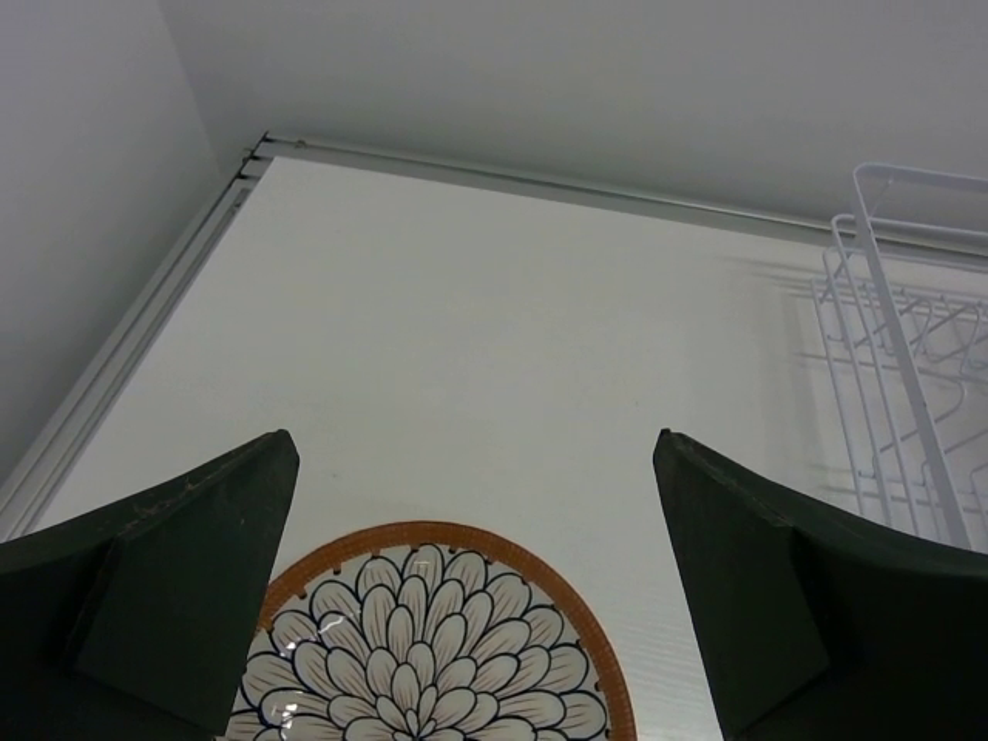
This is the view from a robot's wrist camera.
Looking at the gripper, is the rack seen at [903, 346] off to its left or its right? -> Right
